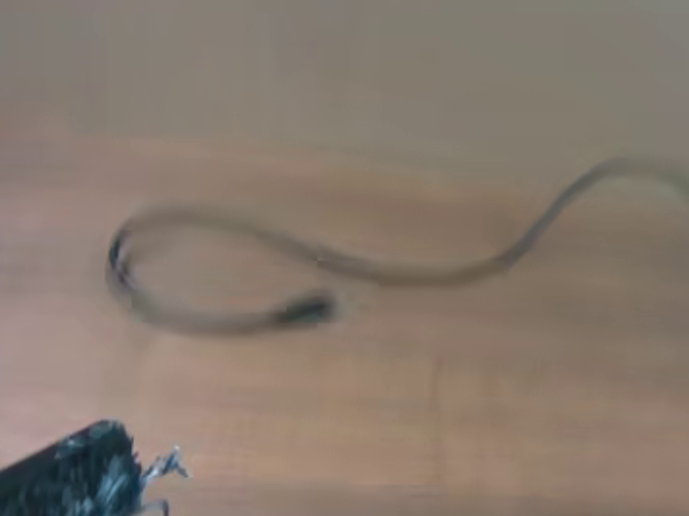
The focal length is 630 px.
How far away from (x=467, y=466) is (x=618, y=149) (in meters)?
0.419

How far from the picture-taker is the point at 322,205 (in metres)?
0.541

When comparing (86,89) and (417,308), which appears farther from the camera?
(86,89)

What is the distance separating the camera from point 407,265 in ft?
1.564

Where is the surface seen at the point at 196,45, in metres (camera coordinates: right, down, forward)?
(-0.128, -0.189, 0.577)

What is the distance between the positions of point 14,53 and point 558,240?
0.506m

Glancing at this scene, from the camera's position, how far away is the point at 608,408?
1.204ft

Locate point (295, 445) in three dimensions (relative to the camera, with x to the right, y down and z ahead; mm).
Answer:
(-23, 93, 321)

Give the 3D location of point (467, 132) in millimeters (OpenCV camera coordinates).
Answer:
(122, -124, 606)

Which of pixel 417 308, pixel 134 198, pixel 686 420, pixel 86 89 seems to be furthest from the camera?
pixel 86 89

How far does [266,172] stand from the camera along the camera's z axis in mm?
576

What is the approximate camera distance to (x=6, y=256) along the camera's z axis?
425 millimetres

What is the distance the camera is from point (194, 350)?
372 mm

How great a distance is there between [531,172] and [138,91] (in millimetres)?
384

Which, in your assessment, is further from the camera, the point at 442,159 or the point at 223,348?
the point at 442,159

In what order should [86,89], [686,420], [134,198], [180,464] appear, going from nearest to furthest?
[180,464], [686,420], [134,198], [86,89]

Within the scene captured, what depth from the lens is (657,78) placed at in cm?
56.3

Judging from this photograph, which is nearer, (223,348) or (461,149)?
(223,348)

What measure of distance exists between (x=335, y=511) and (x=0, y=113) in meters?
0.499

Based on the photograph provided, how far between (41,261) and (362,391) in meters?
0.222

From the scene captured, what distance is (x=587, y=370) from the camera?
0.395m

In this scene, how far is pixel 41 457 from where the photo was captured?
0.277ft

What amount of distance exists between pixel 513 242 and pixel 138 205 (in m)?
0.302
